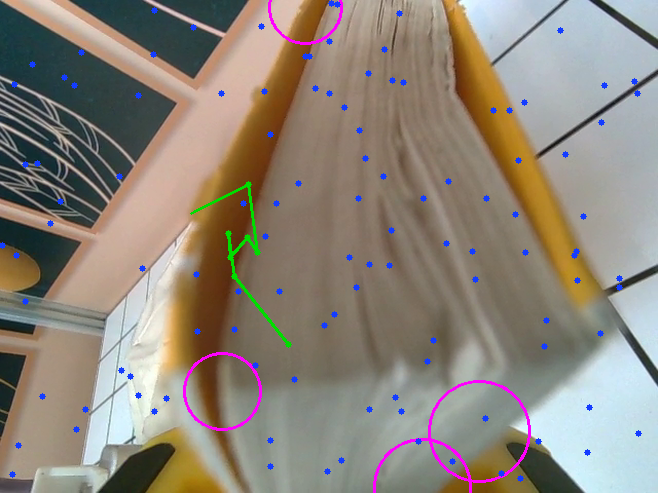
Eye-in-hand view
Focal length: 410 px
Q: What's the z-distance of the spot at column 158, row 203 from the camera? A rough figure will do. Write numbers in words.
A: Sixty-eight centimetres
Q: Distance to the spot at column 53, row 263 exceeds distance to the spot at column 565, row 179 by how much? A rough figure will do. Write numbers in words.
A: Fifty centimetres
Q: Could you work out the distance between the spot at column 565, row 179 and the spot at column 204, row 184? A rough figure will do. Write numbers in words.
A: Fifty-five centimetres
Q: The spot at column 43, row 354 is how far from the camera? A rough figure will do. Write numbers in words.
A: Eighty-one centimetres
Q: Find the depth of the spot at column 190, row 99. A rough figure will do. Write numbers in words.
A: Fifty-five centimetres
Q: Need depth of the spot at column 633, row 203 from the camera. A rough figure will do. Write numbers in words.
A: Twenty-two centimetres
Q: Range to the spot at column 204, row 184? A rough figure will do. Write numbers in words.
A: Sixty-six centimetres
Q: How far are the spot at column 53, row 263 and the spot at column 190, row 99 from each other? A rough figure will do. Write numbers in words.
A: Forty-five centimetres
